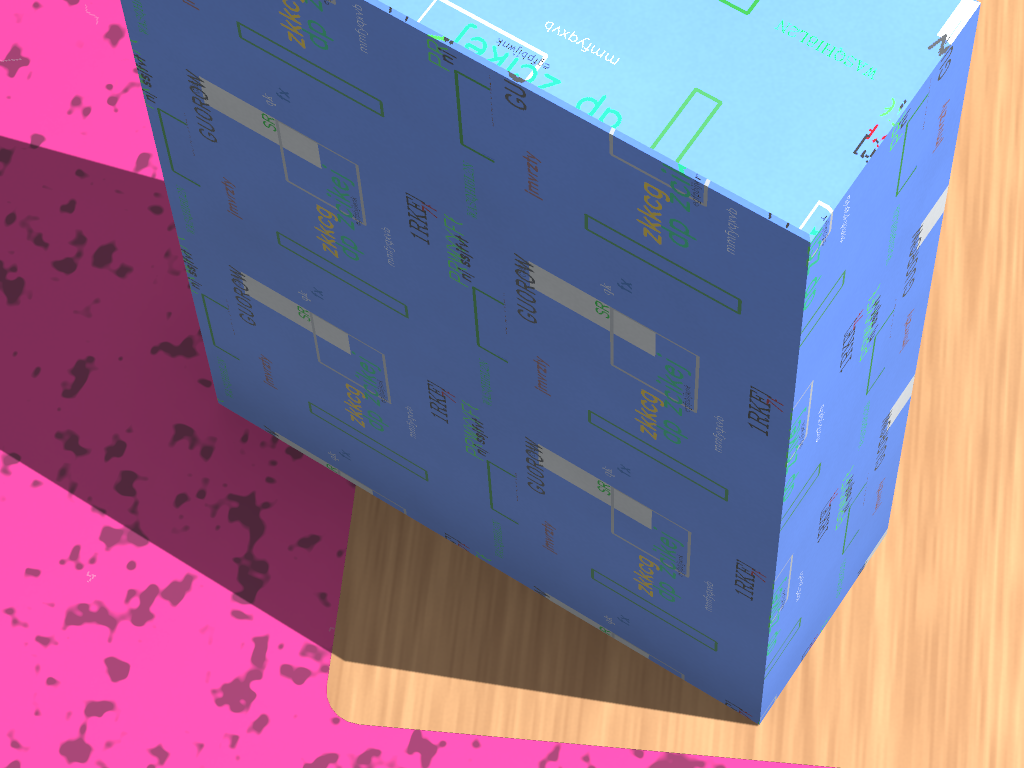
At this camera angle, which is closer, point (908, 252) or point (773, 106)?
point (773, 106)

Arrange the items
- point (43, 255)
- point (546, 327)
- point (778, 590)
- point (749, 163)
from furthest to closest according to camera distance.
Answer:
point (43, 255) → point (778, 590) → point (546, 327) → point (749, 163)

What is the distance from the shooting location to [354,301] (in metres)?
0.64

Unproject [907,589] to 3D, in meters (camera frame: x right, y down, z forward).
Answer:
(0.088, 0.046, 0.704)

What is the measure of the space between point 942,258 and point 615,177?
232 millimetres

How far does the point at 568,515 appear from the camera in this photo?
2.160 feet

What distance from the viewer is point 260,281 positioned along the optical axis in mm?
656

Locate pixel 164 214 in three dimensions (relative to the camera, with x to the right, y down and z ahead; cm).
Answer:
(-8.3, -4.0, 75.5)

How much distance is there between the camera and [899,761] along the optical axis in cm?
68.6

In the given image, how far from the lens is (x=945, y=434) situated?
722mm

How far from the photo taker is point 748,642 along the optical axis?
655mm

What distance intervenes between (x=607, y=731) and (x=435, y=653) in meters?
0.04

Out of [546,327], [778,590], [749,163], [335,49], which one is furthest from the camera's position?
[778,590]

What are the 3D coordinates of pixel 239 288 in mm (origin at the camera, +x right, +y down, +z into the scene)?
(-57, -20, 666)

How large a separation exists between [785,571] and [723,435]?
0.05 meters

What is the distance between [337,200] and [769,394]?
9.6 centimetres

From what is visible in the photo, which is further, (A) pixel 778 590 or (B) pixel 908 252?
(A) pixel 778 590

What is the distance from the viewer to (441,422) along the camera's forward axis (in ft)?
2.16

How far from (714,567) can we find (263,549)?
0.409 feet

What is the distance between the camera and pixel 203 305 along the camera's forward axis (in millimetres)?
686

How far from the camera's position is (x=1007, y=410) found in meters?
0.72

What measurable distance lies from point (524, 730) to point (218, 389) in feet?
0.35

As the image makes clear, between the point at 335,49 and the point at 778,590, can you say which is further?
the point at 778,590
